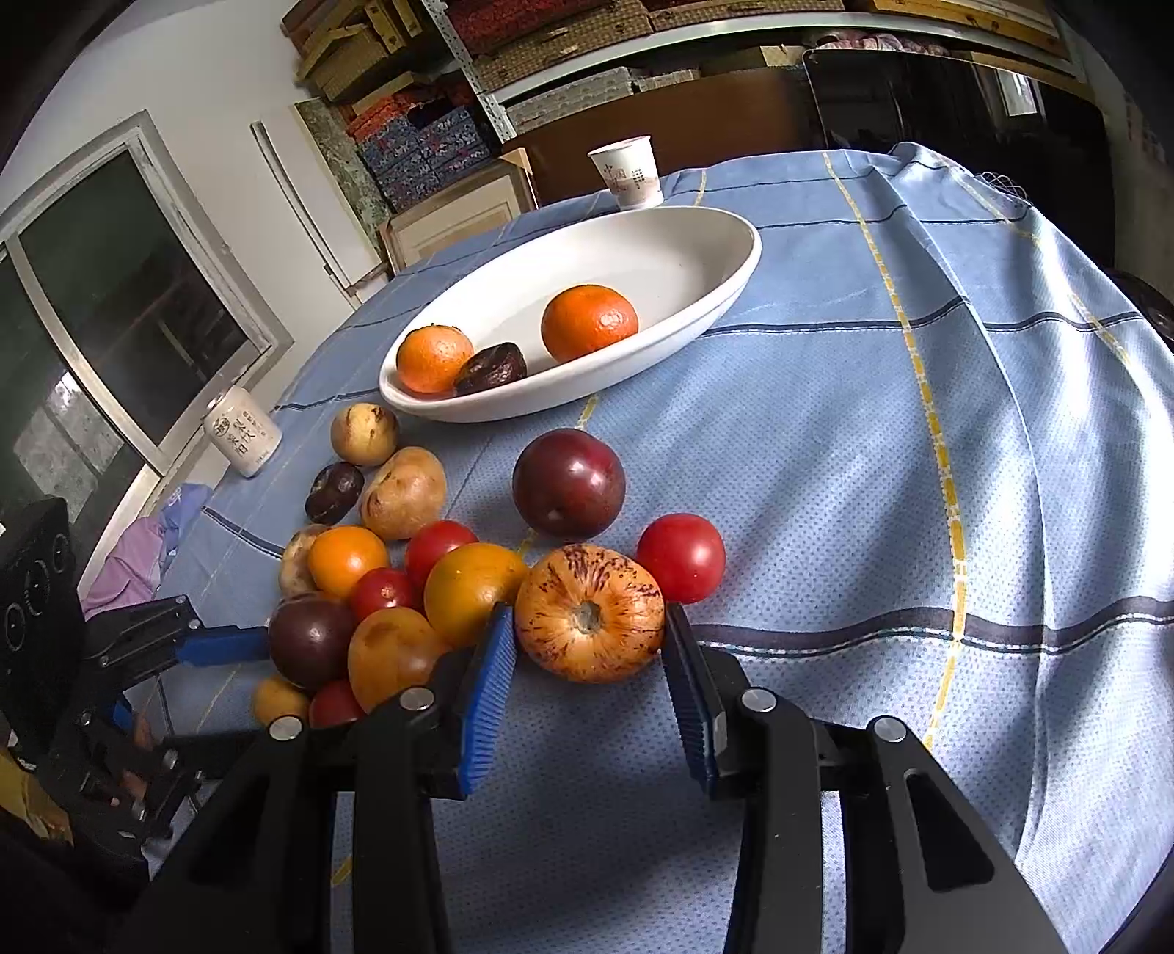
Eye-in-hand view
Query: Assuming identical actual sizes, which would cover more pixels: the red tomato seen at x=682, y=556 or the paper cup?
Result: the red tomato
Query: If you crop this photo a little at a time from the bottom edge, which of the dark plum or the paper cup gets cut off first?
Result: the dark plum
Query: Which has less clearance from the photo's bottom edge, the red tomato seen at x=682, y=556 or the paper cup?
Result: the red tomato
